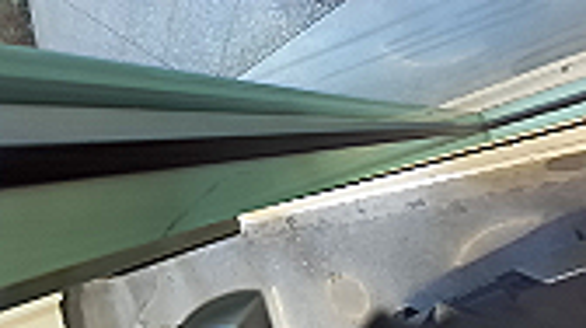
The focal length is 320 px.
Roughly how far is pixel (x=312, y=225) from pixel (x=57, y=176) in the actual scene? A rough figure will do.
About 118 centimetres

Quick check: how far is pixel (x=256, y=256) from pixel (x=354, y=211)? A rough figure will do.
About 58 centimetres

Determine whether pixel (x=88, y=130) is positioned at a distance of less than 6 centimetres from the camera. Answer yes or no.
No

